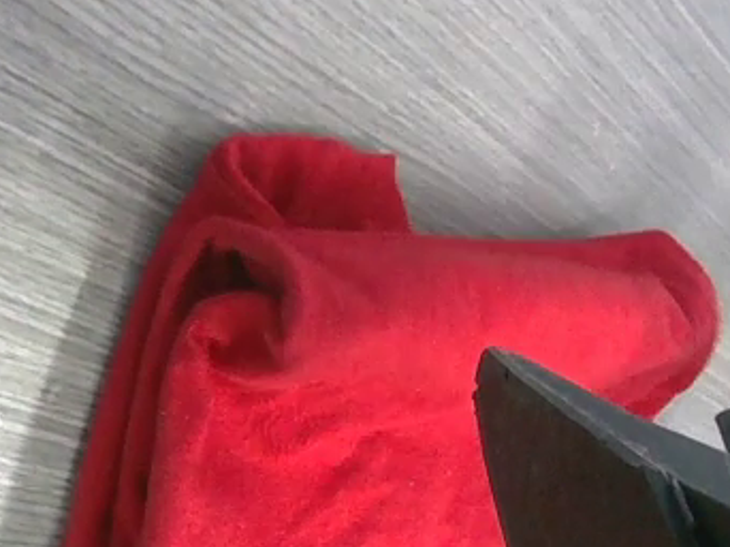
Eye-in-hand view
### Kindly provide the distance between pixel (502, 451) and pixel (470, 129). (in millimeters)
170 millimeters

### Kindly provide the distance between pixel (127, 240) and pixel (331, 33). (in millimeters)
85 millimeters

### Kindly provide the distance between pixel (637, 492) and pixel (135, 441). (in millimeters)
152 millimeters

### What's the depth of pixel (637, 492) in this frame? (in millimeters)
96 millimeters from the camera.

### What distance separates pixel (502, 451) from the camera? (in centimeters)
It's 14.3 centimeters away.

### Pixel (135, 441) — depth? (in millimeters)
Approximately 216 millimeters.

